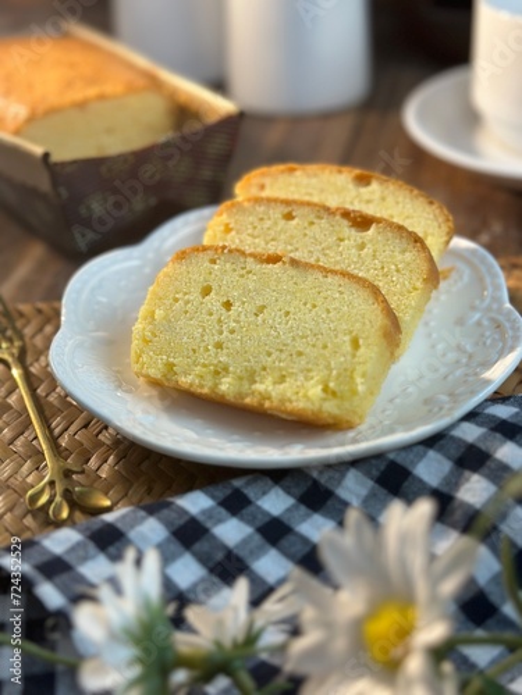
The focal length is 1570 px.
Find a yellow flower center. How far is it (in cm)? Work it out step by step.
Location: (389, 631)
Edge pixels: (380, 663), (398, 601)
Size in the image = √((398 − 380)² + (663 − 601)²) = 65 px
Physical size ≈ 1.5 cm
Depth = focal length × physical size / size in the image = 1570 × 1.5 / 65 = 36.2 cm
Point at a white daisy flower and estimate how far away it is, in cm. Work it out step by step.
Location: (240, 620)
Edge pixels: (176, 635), (299, 605)
Size in the image = √((299 − 176)² + (635 − 605)²) = 127 px
Physical size ≈ 3.2 cm
Depth = focal length × physical size / size in the image = 1570 × 3.2 / 127 = 39.6 cm
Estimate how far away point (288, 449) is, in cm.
49.0
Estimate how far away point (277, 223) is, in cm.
58.5
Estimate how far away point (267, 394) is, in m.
0.500
